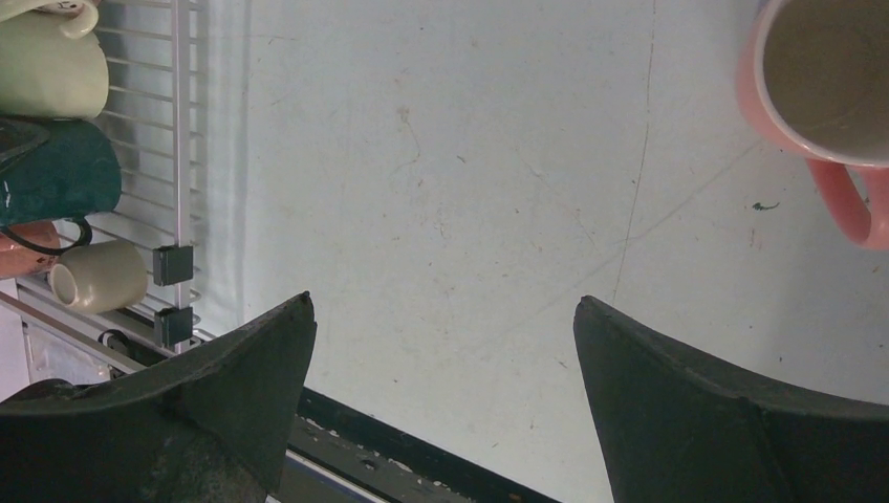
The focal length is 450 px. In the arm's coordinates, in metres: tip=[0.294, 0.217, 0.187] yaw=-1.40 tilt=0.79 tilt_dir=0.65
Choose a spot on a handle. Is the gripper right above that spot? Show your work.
Handle: pixel (862, 222)
Spot straight below the gripper: (556, 227)
Error right in the picture ≈ 0.140 m
Error up in the picture ≈ 0.021 m
Picture right, in the arm's axes = (cos(yaw), sin(yaw)) = (cos(-1.40), sin(-1.40)) = (0.170, -0.985)
Picture up, in the arm's axes = (-sin(yaw), cos(yaw)) = (0.985, 0.170)
Move = error right × picture right + error up × picture up = 0.140 × (0.170, -0.985) + 0.021 × (0.985, 0.170) = (0.044, -0.134) m
Target = tip + move = (0.294, 0.217) + (0.044, -0.134) = (0.338, 0.083) m
Distance to move = √(0.044² + (-0.134)²) = 0.141 m
Lined up (within 0.02 m)? 0.141 ≥ 0.02, so no
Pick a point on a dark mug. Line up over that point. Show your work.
Dark mug: pixel (60, 168)
Spot straight below the gripper: (556, 227)
Error right in the picture ≈ -0.394 m
Error up in the picture ≈ 0.040 m
Picture right, in the arm's axes = (cos(yaw), sin(yaw)) = (cos(-1.40), sin(-1.40)) = (0.170, -0.985)
Picture up, in the arm's axes = (-sin(yaw), cos(yaw)) = (0.985, 0.170)
Move = error right × picture right + error up × picture up = -0.394 × (0.170, -0.985) + 0.040 × (0.985, 0.170) = (-0.028, 0.395) m
Target = tip + move = (0.294, 0.217) + (-0.028, 0.395) = (0.266, 0.612) m
Distance to move = √((-0.028)² + 0.395²) = 0.396 m
Lined up before the move (within 0.02 m)? 0.396 ≥ 0.02, so no
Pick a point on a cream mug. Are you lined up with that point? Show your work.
Cream mug: pixel (53, 67)
Spot straight below the gripper: (556, 227)
Error right in the picture ≈ -0.388 m
Error up in the picture ≈ 0.119 m
Picture right, in the arm's axes = (cos(yaw), sin(yaw)) = (cos(-1.40), sin(-1.40)) = (0.170, -0.985)
Picture up, in the arm's axes = (-sin(yaw), cos(yaw)) = (0.985, 0.170)
Move = error right × picture right + error up × picture up = -0.388 × (0.170, -0.985) + 0.119 × (0.985, 0.170) = (0.051, 0.402) m
Target = tip + move = (0.294, 0.217) + (0.051, 0.402) = (0.345, 0.619) m
Distance to move = √(0.051² + 0.402²) = 0.405 m
Lined up (within 0.02 m)? 0.405 ≥ 0.02, so no
